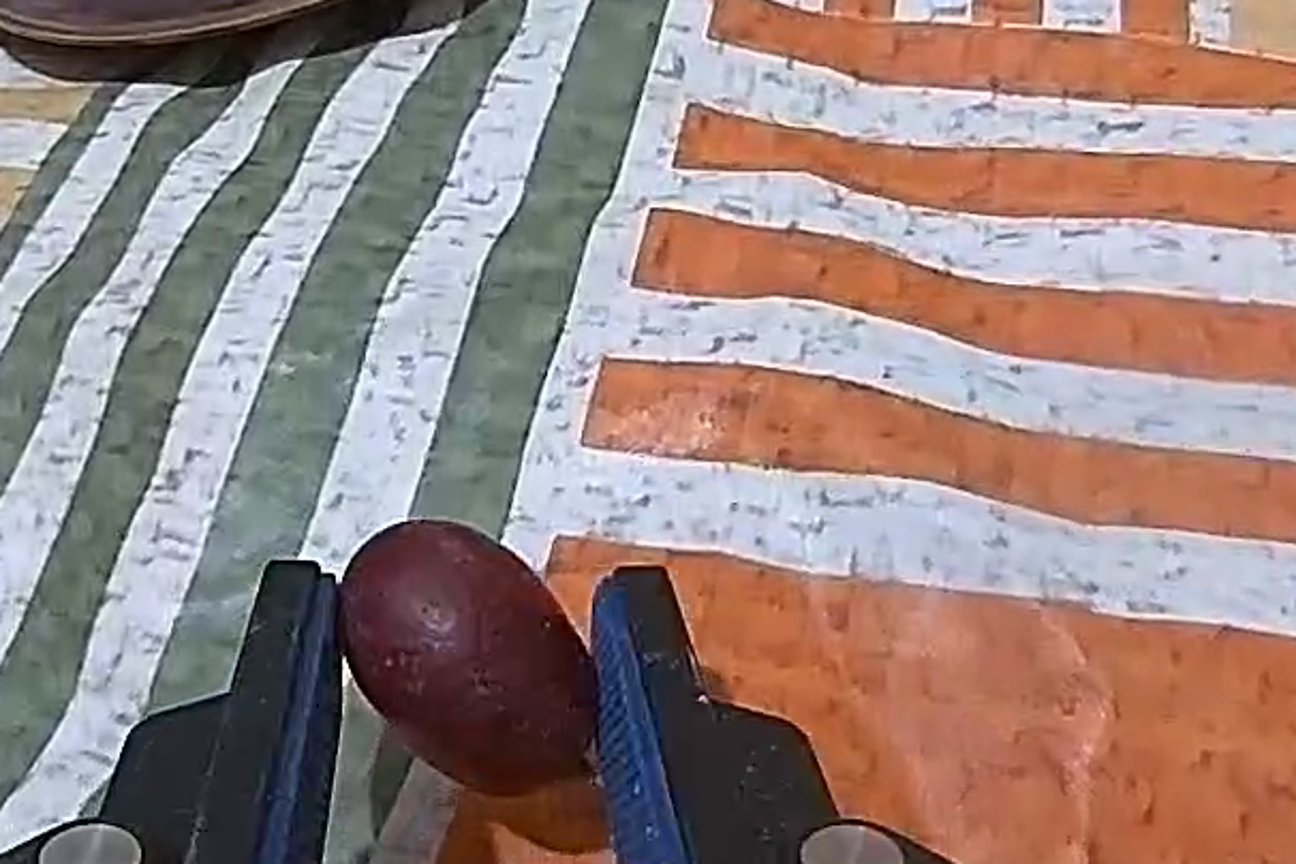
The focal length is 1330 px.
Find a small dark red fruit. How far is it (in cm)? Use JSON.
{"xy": [471, 664], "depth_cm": 11.1}
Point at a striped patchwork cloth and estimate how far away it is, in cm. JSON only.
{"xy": [1220, 249], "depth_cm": 15.7}
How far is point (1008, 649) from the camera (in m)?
0.13
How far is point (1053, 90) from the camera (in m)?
0.18
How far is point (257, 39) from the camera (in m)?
0.23
